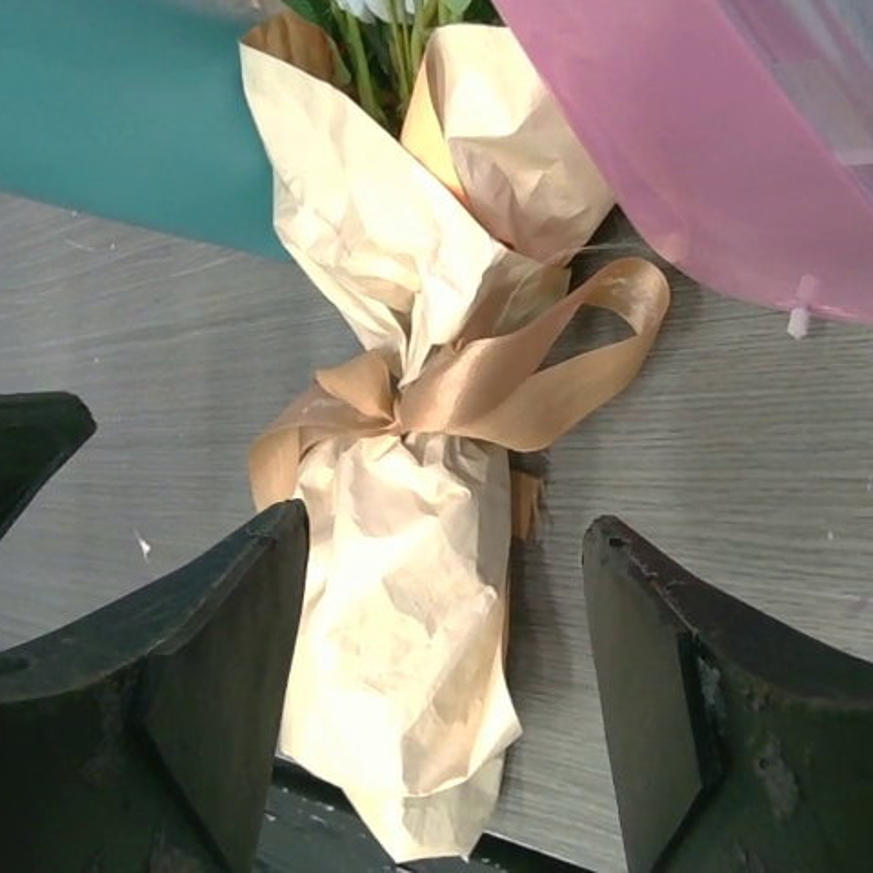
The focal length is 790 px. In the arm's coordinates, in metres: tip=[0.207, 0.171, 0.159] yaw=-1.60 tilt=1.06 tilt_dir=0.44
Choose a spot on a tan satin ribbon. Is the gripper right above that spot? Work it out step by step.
Tan satin ribbon: at (482, 395)
Going straight down, the gripper lands at: (723, 494)
Gap right in the picture ≈ -0.044 m
Gap up in the picture ≈ 0.030 m
Picture right, in the arm's axes = (cos(yaw), sin(yaw)) = (cos(-1.60), sin(-1.60)) = (-0.029, -1.000)
Picture up, in the arm's axes = (-sin(yaw), cos(yaw)) = (1.000, -0.029)
Move = gap right * picture right + gap up * picture up = -0.044 * (-0.029, -1.000) + 0.030 * (1.000, -0.029) = (0.031, 0.043) m
New position = tip + move = (0.207, 0.171) + (0.031, 0.043) = (0.238, 0.214) m
Length of the move = sqrt(0.031^2 + 0.043^2) = 0.053 m
Lined up (within 0.02 m)? 0.053 >= 0.02, so no
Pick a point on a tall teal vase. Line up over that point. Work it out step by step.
Tall teal vase: at (64, 100)
Going straight down, the gripper lands at: (723, 494)
Gap right in the picture ≈ -0.161 m
Gap up in the picture ≈ 0.125 m
Picture right, in the arm's axes = (cos(yaw), sin(yaw)) = (cos(-1.60), sin(-1.60)) = (-0.029, -1.000)
Picture up, in the arm's axes = (-sin(yaw), cos(yaw)) = (1.000, -0.029)
Move = gap right * picture right + gap up * picture up = -0.161 * (-0.029, -1.000) + 0.125 * (1.000, -0.029) = (0.130, 0.157) m
New position = tip + move = (0.207, 0.171) + (0.130, 0.157) = (0.337, 0.328) m
Length of the move = sqrt(0.130^2 + 0.157^2) = 0.204 m
Lined up before moving (within 0.02 m)? 0.204 >= 0.02, so no
